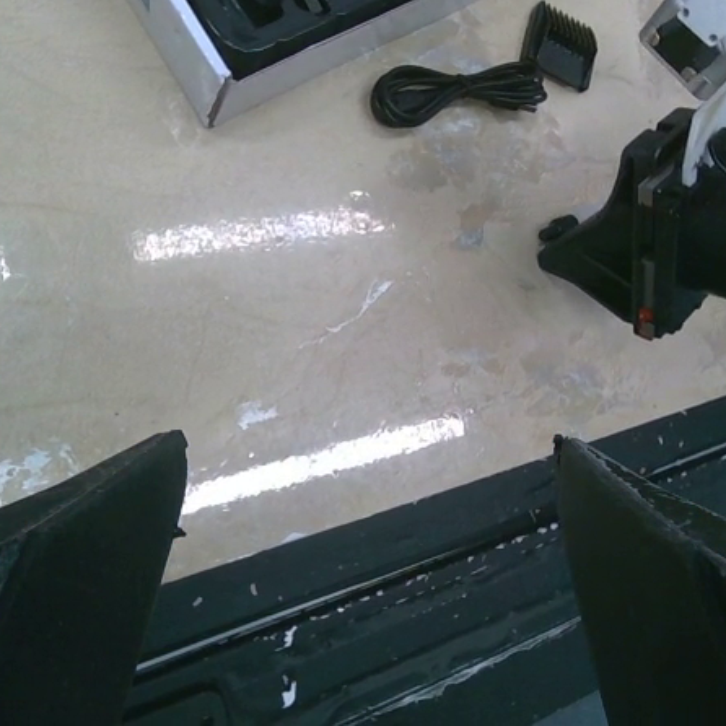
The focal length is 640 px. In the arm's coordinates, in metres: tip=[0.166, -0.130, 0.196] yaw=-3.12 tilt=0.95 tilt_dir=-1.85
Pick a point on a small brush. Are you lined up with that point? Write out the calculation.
Small brush: at (560, 43)
Where the gripper would land if lowered vertically: (239, 404)
Gap right in the image ≈ 0.192 m
Gap up in the image ≈ 0.224 m
Image right, in the arm's axes = (cos(yaw), sin(yaw)) = (cos(-3.12), sin(-3.12)) = (-1.000, -0.022)
Image up, in the arm's axes = (-sin(yaw), cos(yaw)) = (0.022, -1.000)
Move = gap right × image right + gap up × image up = 0.192 × (-1.000, -0.022) + 0.224 × (0.022, -1.000) = (-0.187, -0.228) m
New position = tip + move = (0.166, -0.130) + (-0.187, -0.228) = (-0.021, -0.358) m
Distance to move = √((-0.187)² + (-0.228)²) = 0.295 m
Lined up (within 0.02 m)? 0.295 ≥ 0.02, so no
